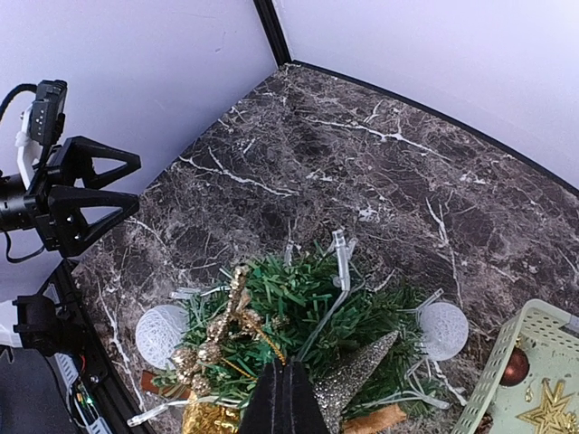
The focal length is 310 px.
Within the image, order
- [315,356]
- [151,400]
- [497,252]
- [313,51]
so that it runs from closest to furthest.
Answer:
1. [315,356]
2. [497,252]
3. [151,400]
4. [313,51]

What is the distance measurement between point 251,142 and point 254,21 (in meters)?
0.319

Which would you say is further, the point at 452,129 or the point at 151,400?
the point at 452,129

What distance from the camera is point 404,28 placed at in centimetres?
43.1

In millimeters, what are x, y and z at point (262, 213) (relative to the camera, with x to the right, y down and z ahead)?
(-29, -6, 494)

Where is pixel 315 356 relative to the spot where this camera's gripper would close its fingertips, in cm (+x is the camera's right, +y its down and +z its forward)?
(1.3, 0.3, 2.1)

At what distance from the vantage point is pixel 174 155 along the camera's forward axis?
680 millimetres

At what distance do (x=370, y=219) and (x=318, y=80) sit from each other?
1.169 feet

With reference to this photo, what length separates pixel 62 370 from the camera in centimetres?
44.3

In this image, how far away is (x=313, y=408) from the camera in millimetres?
65

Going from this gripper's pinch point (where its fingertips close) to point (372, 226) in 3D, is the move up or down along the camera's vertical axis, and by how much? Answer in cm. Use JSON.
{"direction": "up", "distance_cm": 3.9}

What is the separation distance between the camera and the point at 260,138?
0.583 meters

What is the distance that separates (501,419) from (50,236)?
524 mm

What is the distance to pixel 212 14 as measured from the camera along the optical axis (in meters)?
0.548

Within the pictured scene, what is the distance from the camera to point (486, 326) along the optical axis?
0.318 meters

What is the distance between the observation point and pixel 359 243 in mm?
425

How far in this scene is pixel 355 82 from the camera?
0.594 meters

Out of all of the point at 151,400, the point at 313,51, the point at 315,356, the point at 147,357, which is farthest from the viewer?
the point at 313,51

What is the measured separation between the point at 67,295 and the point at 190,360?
57.0cm

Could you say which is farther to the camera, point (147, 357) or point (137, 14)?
point (137, 14)

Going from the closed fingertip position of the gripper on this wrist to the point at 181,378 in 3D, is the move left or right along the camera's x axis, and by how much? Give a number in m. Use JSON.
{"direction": "left", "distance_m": 0.047}

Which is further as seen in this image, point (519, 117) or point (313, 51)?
point (313, 51)

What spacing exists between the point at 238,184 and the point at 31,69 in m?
0.434

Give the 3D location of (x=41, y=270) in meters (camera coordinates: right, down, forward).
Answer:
(-0.553, 0.122, 0.559)

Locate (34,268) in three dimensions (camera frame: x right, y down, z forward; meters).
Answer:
(-0.561, 0.117, 0.545)

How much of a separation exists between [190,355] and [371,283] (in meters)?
0.311

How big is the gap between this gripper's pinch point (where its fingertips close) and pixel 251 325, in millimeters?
32
